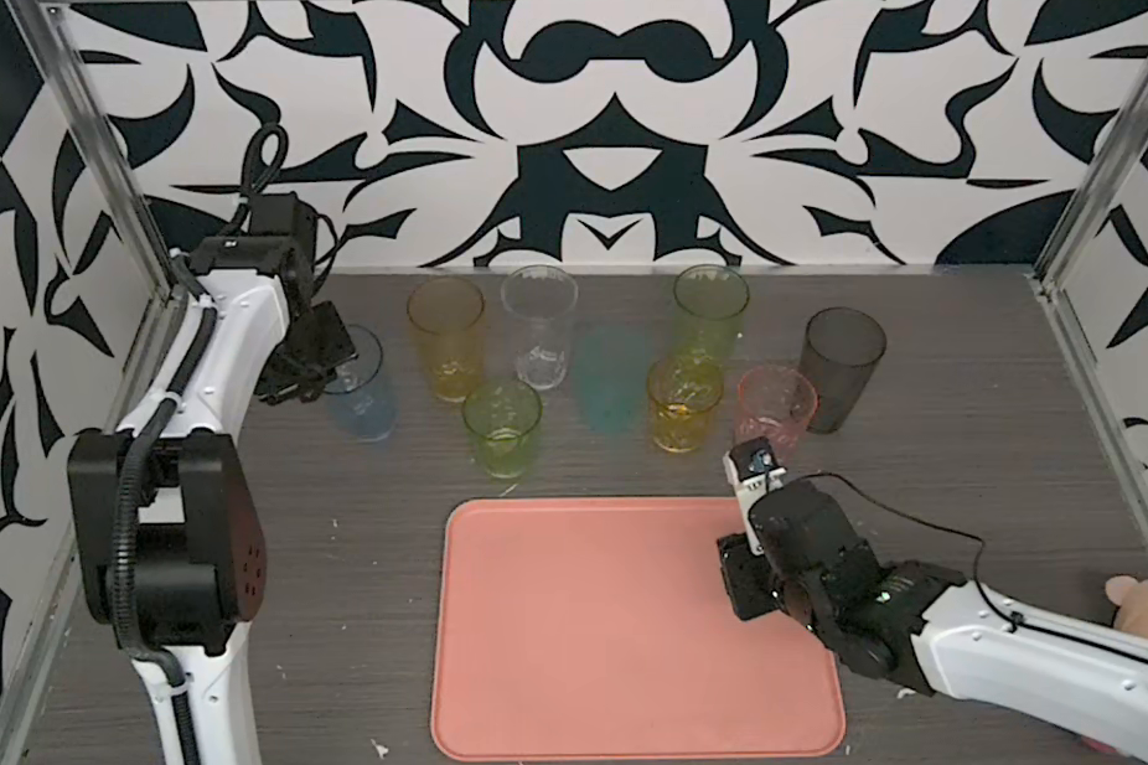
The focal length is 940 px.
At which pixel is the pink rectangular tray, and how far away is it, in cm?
(616, 639), 91.3 cm
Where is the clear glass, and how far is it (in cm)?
(538, 301), 103.8 cm
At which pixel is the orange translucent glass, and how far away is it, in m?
(448, 309), 1.016 m
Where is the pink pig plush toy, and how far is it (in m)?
(1143, 605), 0.877 m
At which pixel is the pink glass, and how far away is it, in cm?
(772, 403), 104.7 cm
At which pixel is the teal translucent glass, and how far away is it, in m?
(611, 382), 1.015 m
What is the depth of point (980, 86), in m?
1.08
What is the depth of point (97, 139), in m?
1.09
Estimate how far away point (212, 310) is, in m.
0.65
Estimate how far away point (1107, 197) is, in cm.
117.0
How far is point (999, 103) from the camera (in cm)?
110.1
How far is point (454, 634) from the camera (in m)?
0.94
